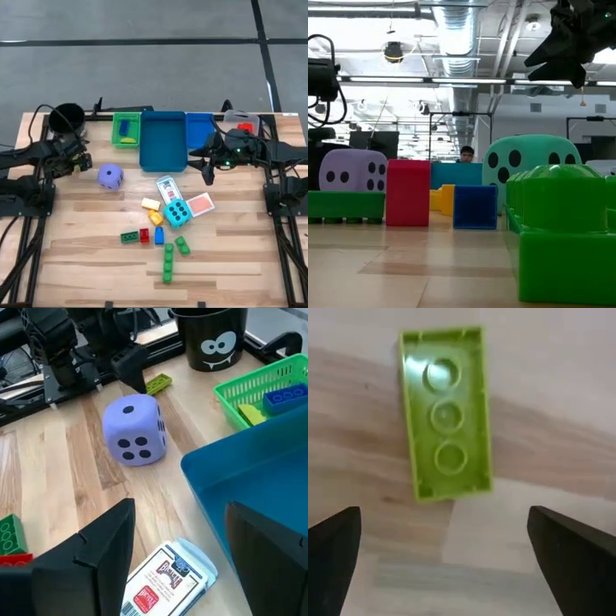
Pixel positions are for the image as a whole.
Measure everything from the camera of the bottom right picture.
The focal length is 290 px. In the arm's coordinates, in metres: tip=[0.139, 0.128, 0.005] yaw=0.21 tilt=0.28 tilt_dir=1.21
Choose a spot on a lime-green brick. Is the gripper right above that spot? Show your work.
Lime-green brick: pixel (446, 414)
Going straight down, the gripper lands at: (439, 508)
Gap right in the picture ≈ 0.001 m
Gap up in the picture ≈ 0.041 m
Picture right, in the arm's axes = (cos(yaw), sin(yaw)) = (cos(0.21), sin(0.21)) = (0.978, 0.208)
Picture up, in the arm's axes = (-sin(yaw), cos(yaw)) = (-0.208, 0.978)
Move = gap right × picture right + gap up × picture up = 0.001 × (0.978, 0.208) + 0.041 × (-0.208, 0.978) = (-0.008, 0.040) m
Target = tip + move = (0.139, 0.128) + (-0.008, 0.040) = (0.131, 0.168) m
Length of the move = √((-0.008)² + 0.040²) = 0.041 m
Lined up (within 0.02 m)? 0.041 ≥ 0.02, so no
